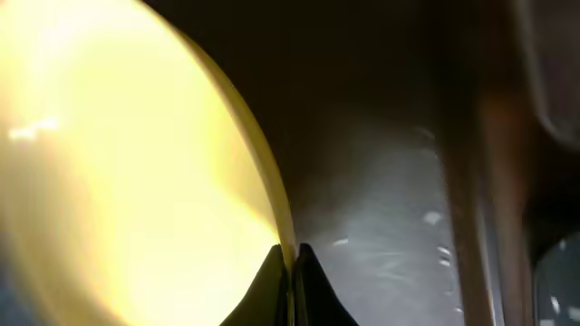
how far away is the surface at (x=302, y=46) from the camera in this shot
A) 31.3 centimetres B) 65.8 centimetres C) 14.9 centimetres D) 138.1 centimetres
C) 14.9 centimetres
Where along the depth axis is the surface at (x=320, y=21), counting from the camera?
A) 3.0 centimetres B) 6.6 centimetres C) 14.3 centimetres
C) 14.3 centimetres
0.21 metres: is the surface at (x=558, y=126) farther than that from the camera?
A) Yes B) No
B) No
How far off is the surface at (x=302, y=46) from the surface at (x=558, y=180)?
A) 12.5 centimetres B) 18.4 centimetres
A) 12.5 centimetres
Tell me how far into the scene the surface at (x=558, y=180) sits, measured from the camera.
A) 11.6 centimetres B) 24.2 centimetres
A) 11.6 centimetres
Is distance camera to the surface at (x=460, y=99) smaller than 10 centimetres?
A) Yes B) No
B) No
